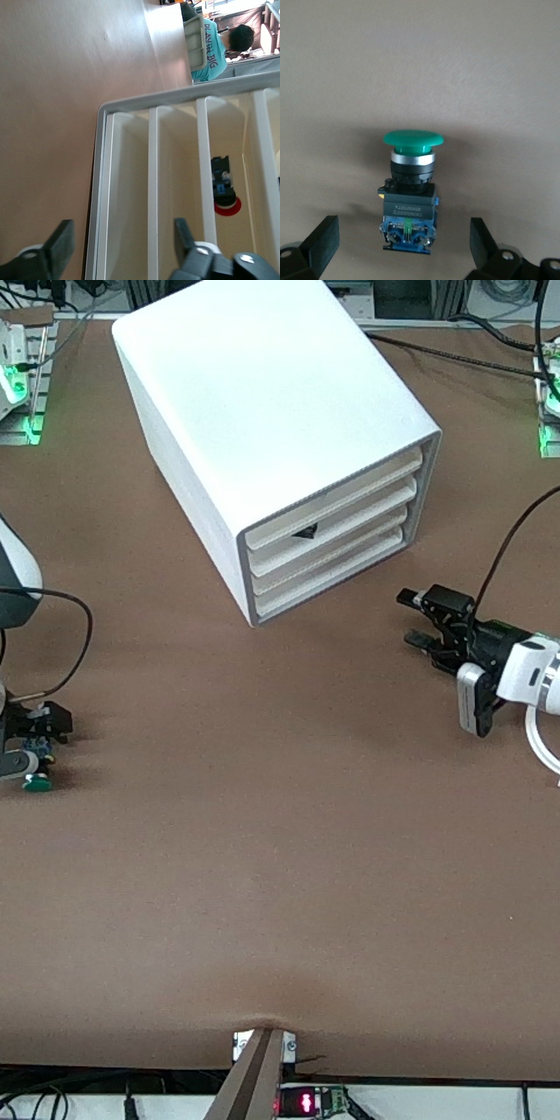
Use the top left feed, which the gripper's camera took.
How do the point at (85,267) and the point at (48,173) compare, which is closer to the camera? Answer: point at (48,173)
How far away does the point at (167,71) sit from the point where this was shot, in centimeters? No need to be exact. Leave out the unit. Answer: 85
Give me the depth of the point at (267,256). (in centimeters) No need to be exact. Leave out the unit. Answer: 24
